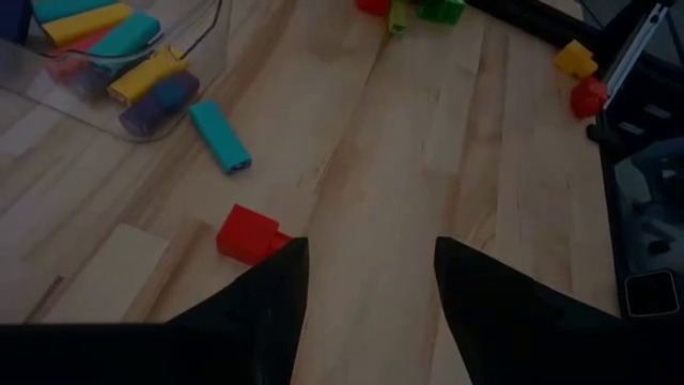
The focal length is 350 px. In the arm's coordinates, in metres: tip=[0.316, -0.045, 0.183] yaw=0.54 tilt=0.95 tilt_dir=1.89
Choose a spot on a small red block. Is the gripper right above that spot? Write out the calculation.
Small red block: at (248, 232)
Spot straight below the gripper: (288, 347)
Offset right in the picture ≈ -0.041 m
Offset up in the picture ≈ 0.074 m
Picture right, in the arm's axes = (cos(yaw), sin(yaw)) = (cos(0.54), sin(0.54)) = (0.858, 0.514)
Picture up, in the arm's axes = (-sin(yaw), cos(yaw)) = (-0.514, 0.858)
Move = offset right × picture right + offset up × picture up = -0.041 × (0.858, 0.514) + 0.074 × (-0.514, 0.858) = (-0.073, 0.042) m
Goal = tip + move = (0.316, -0.045) + (-0.073, 0.042) = (0.243, -0.003) m
Length of the move = √((-0.073)² + 0.042²) = 0.084 m
Lined up (within 0.02 m)? 0.084 ≥ 0.02, so no
